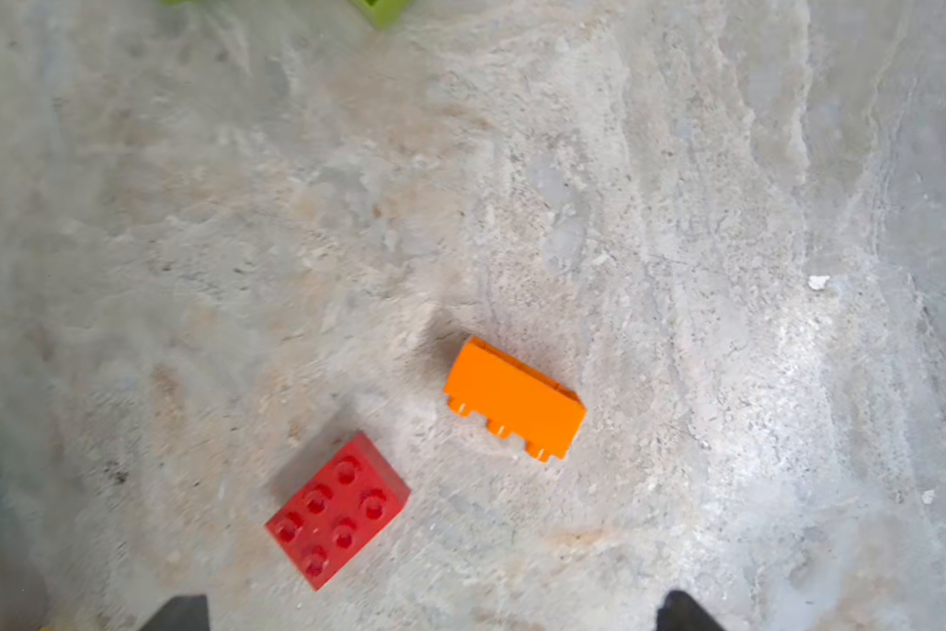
How distant is the red brick located at (336, 508) from the gripper fingertips? Reply in plain English.
Answer: It measures 5.8 inches.
Estimate the left/right move needed to align the gripper with the small orange brick located at (514, 397). Reply in plain English.
Answer: It comes to 1.1 inches right.
How far does the TCP still need to travel forward to reach the level of the small orange brick located at (514, 397)? Reply in plain English.
Answer: 4.5 inches ahead.
